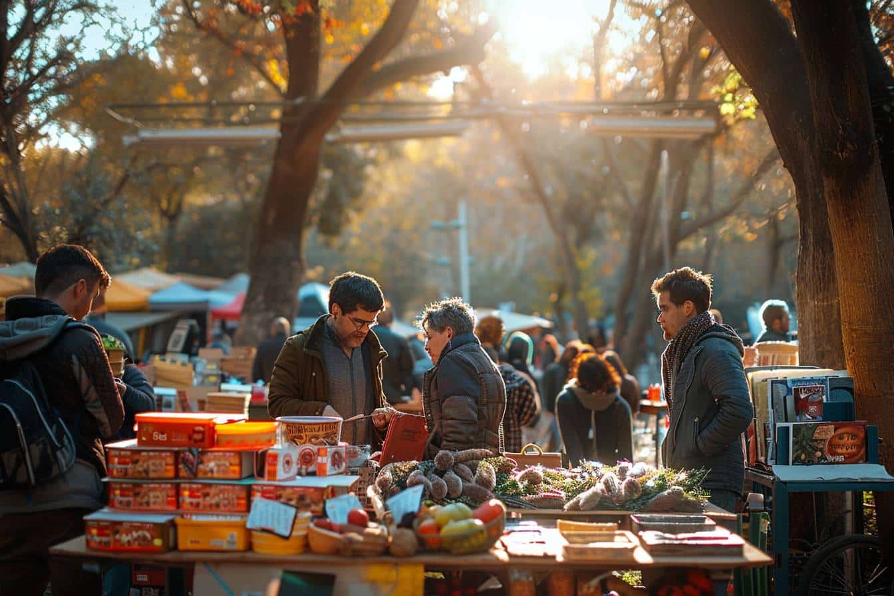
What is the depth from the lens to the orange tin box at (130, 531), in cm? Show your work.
Edge pixels: (84, 531), (175, 531)
Actual size across the line of sight ≈ 36.9 cm
Size in pixels = 175 - 84 = 91 px
Focal length ≈ 950 px
Depth = focal length * actual size / size in pixels = 950 * 36.9 / 91 = 385.2 cm
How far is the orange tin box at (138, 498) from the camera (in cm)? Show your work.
Edge pixels: (108, 496), (178, 497)
Actual size across the line of sight ≈ 29.1 cm
Size in pixels = sqrt((178 - 108)^2 + (497 - 496)^2) = 70 px
Depth = focal length * actual size / size in pixels = 950 * 29.1 / 70 = 394.9 cm
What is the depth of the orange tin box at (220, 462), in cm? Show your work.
Edge pixels: (177, 464), (254, 464)
Actual size across the line of sight ≈ 31.9 cm
Size in pixels = 254 - 177 = 77 px
Depth = focal length * actual size / size in pixels = 950 * 31.9 / 77 = 393.6 cm
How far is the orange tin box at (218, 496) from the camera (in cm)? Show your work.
Edge pixels: (178, 498), (249, 498)
Actual size across the line of sight ≈ 29.6 cm
Size in pixels = 249 - 178 = 71 px
Depth = focal length * actual size / size in pixels = 950 * 29.6 / 71 = 396.1 cm
